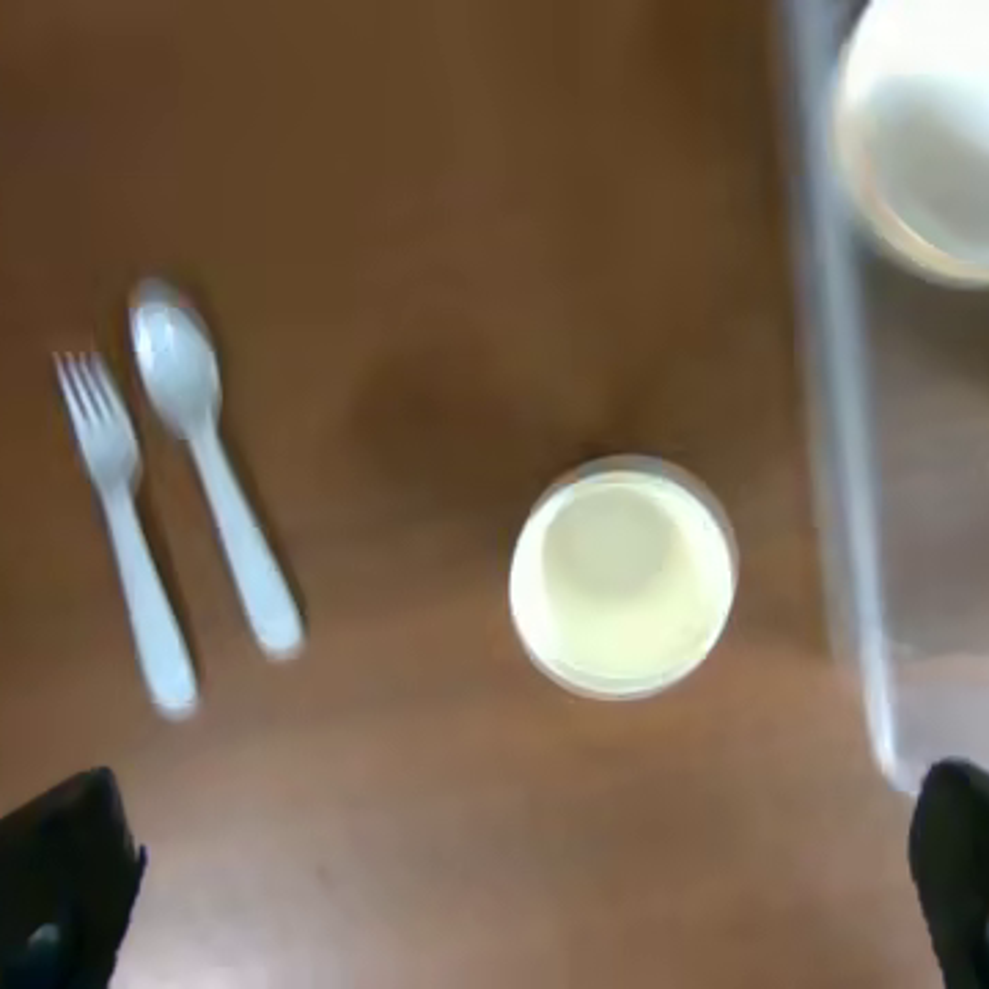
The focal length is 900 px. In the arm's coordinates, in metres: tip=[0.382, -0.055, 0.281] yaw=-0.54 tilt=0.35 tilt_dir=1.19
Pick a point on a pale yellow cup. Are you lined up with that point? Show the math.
Pale yellow cup: pixel (619, 575)
Where the gripper would land: (568, 525)
Gap right in the picture ≈ 0.018 m
Gap up in the picture ≈ -0.018 m
Picture right, in the arm's axes = (cos(yaw), sin(yaw)) = (cos(-0.54), sin(-0.54)) = (0.858, -0.514)
Picture up, in the arm's axes = (-sin(yaw), cos(yaw)) = (0.514, 0.858)
Move = gap right × picture right + gap up × picture up = 0.018 × (0.858, -0.514) + (-0.018) × (0.514, 0.858) = (0.006, -0.025) m
Target = tip + move = (0.382, -0.055) + (0.006, -0.025) = (0.388, -0.080) m
Length of the move = √(0.006² + (-0.025)²) = 0.026 m
Lined up (within 0.02 m)? 0.026 ≥ 0.02, so no
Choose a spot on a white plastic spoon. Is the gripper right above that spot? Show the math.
White plastic spoon: pixel (212, 471)
Where the gripper would land: (568, 525)
Gap right in the picture ≈ -0.158 m
Gap up in the picture ≈ 0.009 m
Picture right, in the arm's axes = (cos(yaw), sin(yaw)) = (cos(-0.54), sin(-0.54)) = (0.858, -0.514)
Picture up, in the arm's axes = (-sin(yaw), cos(yaw)) = (0.514, 0.858)
Move = gap right × picture right + gap up × picture up = -0.158 × (0.858, -0.514) + 0.009 × (0.514, 0.858) = (-0.131, 0.089) m
Target = tip + move = (0.382, -0.055) + (-0.131, 0.089) = (0.251, 0.034) m
Length of the move = √((-0.131)² + 0.089²) = 0.158 m
Lined up (within 0.02 m)? 0.158 ≥ 0.02, so no
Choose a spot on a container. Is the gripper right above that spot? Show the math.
Container: pixel (833, 413)
Where the gripper would land: (568, 525)
Gap right in the picture ≈ 0.110 m
Gap up in the picture ≈ 0.038 m
Picture right, in the arm's axes = (cos(yaw), sin(yaw)) = (cos(-0.54), sin(-0.54)) = (0.858, -0.514)
Picture up, in the arm's axes = (-sin(yaw), cos(yaw)) = (0.514, 0.858)
Move = gap right × picture right + gap up × picture up = 0.110 × (0.858, -0.514) + 0.038 × (0.514, 0.858) = (0.114, -0.024) m
Target = tip + move = (0.382, -0.055) + (0.114, -0.024) = (0.496, -0.079) m
Length of the move = √(0.114² + (-0.024)²) = 0.116 m
Lined up (within 0.02 m)? 0.116 ≥ 0.02, so no
